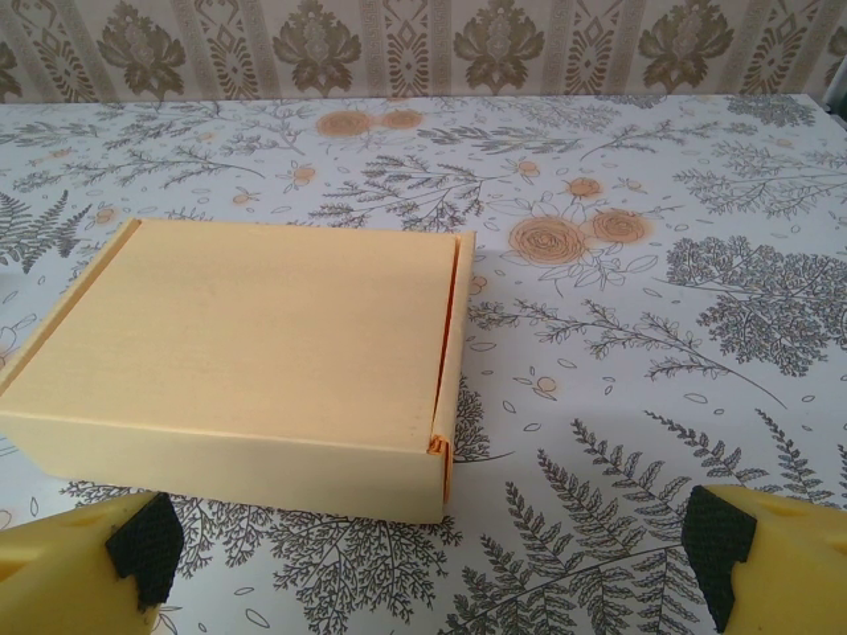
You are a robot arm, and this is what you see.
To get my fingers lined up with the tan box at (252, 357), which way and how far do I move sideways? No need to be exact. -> 6 cm to the left
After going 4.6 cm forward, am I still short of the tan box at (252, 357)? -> yes
